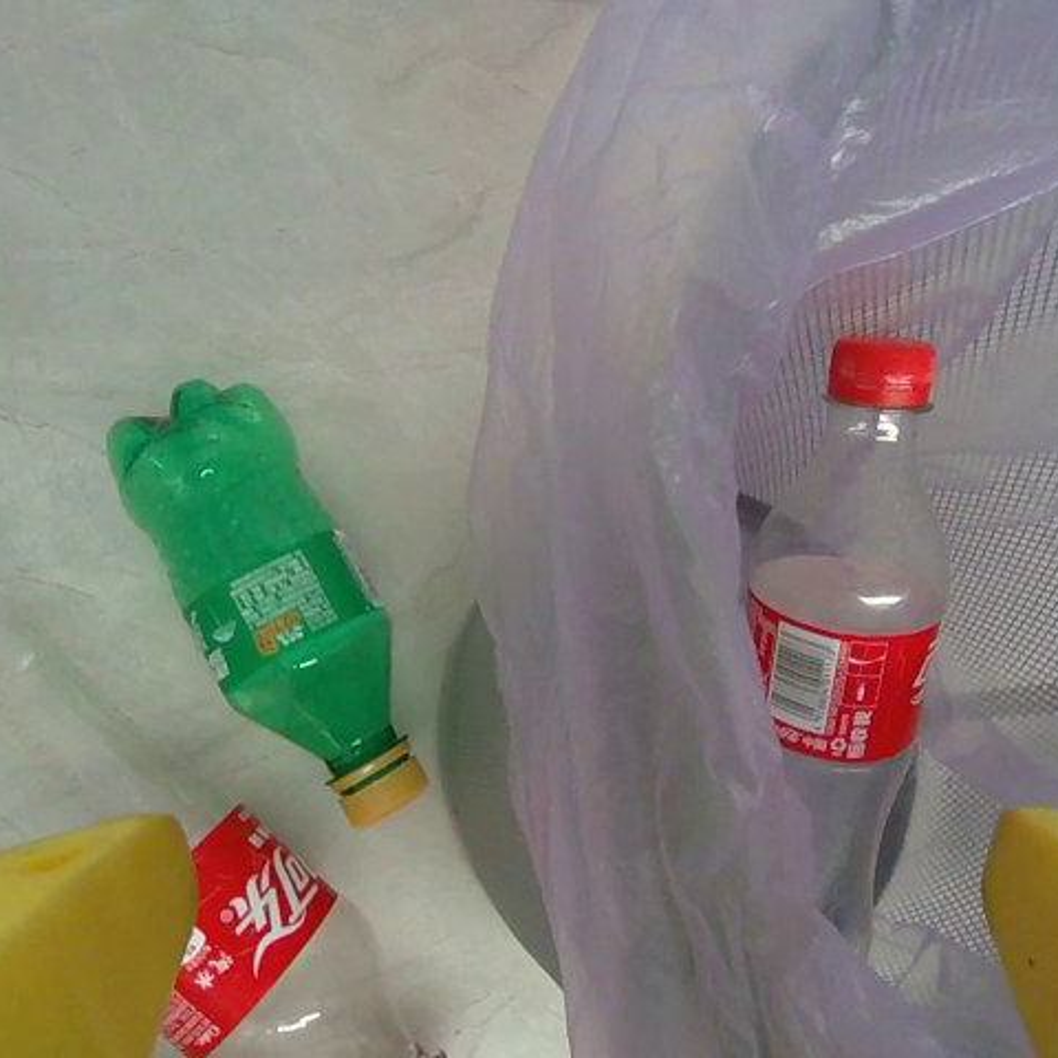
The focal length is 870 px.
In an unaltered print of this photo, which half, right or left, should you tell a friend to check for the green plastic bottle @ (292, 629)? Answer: left
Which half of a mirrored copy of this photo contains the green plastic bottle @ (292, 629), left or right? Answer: right
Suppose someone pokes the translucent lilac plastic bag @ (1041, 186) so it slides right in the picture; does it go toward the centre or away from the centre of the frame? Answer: away from the centre
